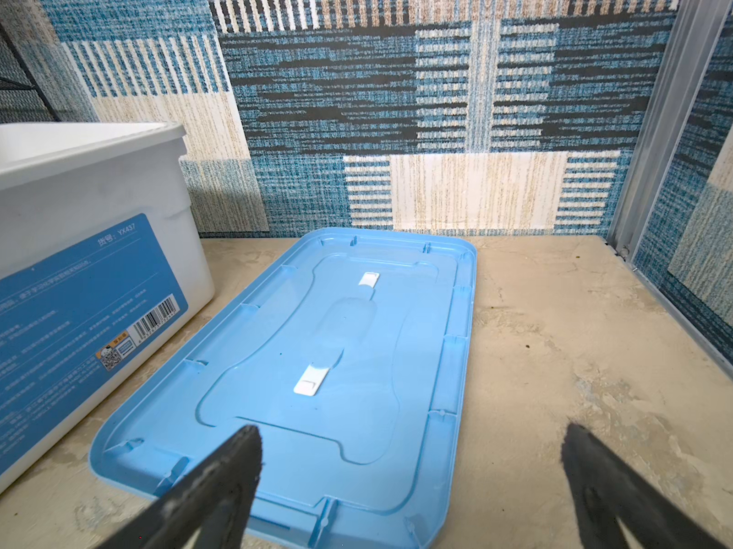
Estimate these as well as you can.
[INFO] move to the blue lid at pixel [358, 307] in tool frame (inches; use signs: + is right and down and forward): [-2, 4, 8]
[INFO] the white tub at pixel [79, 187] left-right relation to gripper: left
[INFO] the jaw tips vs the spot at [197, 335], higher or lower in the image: lower
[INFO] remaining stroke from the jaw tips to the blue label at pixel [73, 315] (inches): 5
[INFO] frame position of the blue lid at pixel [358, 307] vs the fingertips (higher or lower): higher
